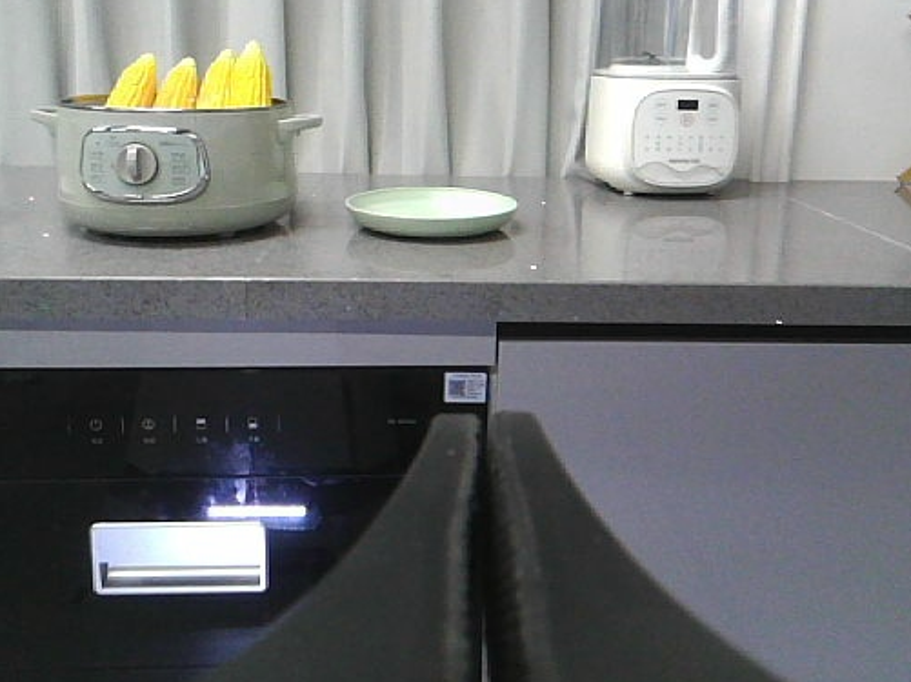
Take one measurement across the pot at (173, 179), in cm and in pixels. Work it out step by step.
Physical size ≈ 12.8 cm
Endpoints: (172, 234), (176, 109)
Size in the image = √((176 − 172)² + (234 − 109)²) = 125 px
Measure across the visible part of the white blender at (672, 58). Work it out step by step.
Physical size ≈ 20.0 cm
Endpoints: (596, 56), (736, 61)
Size in the image = √((736 − 596)² + (61 − 56)²) = 140 px
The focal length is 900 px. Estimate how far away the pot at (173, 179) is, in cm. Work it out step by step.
Distance = focal length × physical size / size in the image = 900 × 12.8 / 125 = 92.2 cm
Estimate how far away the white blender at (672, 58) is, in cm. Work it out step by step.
Distance = focal length × physical size / size in the image = 900 × 20.0 / 140 = 128.6 cm
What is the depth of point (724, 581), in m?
0.922
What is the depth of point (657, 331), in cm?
84.6
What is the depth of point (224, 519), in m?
0.869
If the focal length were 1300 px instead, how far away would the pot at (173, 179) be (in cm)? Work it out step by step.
Distance = focal length × physical size / size in the image = 1300 × 12.8 / 125 = 133.1 cm
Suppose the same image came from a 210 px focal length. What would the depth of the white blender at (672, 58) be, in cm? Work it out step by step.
Distance = focal length × physical size / size in the image = 210 × 20.0 / 140 = 30.0 cm
